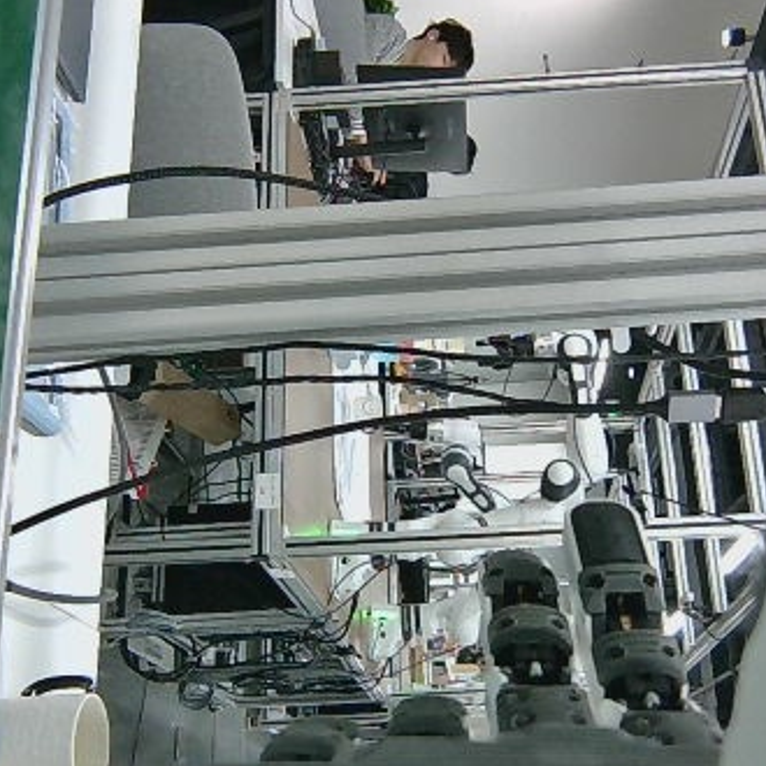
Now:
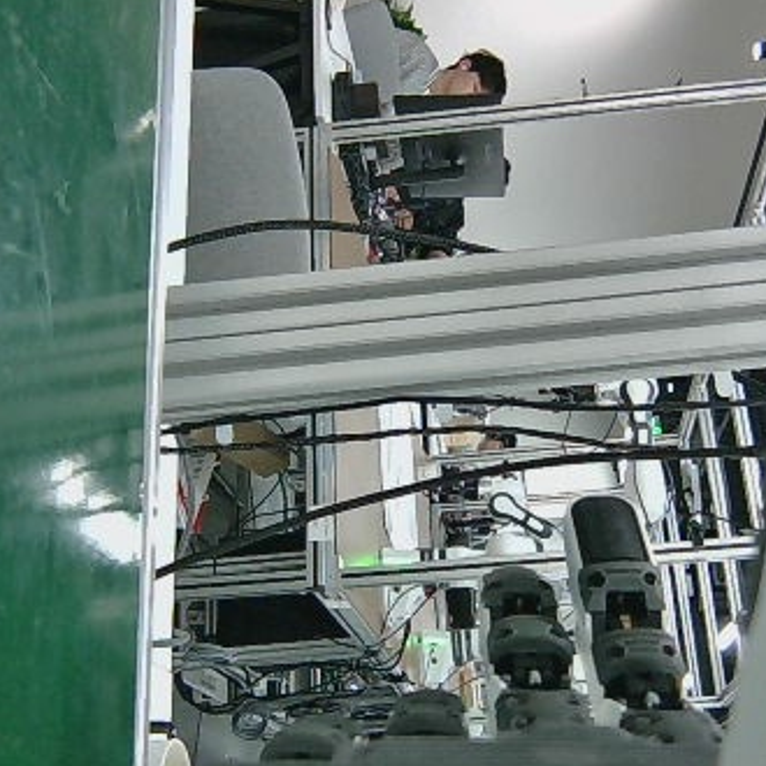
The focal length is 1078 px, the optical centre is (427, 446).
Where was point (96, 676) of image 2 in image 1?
out of view
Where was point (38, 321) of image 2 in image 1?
out of view
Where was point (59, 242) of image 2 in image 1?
out of view
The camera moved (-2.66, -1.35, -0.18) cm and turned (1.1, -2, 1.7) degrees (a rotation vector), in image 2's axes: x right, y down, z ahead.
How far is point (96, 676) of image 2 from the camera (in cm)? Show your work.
In image 1: out of view, so can't triangulate
Depth by eye ~ 25.6 cm
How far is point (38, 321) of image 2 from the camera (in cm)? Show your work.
In image 1: out of view, so can't triangulate
Depth by eye ~ 23.8 cm
